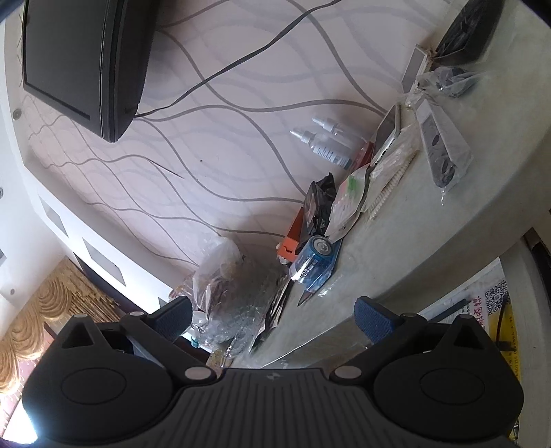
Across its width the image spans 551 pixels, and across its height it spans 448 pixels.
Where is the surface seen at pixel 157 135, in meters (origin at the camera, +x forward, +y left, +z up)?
(0.634, 0.325, 0.288)

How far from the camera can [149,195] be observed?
83.4 centimetres

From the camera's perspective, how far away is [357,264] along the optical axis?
206 millimetres

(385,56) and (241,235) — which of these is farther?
(241,235)

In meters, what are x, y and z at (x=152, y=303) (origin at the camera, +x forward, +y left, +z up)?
(1.357, 0.707, -0.383)

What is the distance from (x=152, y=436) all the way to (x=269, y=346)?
0.34 metres

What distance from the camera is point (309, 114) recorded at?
463mm

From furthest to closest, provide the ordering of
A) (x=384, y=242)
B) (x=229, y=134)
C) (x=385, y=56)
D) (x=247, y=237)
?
(x=247, y=237)
(x=229, y=134)
(x=385, y=56)
(x=384, y=242)

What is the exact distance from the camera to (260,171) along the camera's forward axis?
1.974ft

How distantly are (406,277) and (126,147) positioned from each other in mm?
871

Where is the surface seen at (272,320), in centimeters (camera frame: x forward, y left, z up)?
(43.4, 0.2, -14.5)

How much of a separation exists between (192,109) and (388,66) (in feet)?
1.45

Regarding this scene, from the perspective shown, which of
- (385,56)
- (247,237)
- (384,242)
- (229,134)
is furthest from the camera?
(247,237)

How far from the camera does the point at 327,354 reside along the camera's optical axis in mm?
212

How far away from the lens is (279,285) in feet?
1.91

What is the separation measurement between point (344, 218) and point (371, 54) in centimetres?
30.7

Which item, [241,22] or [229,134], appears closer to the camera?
[241,22]

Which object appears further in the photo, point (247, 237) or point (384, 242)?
point (247, 237)

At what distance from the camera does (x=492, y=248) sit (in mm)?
90

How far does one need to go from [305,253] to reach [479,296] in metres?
0.20

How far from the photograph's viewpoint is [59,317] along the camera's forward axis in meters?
1.91

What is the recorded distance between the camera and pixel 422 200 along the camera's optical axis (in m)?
0.14
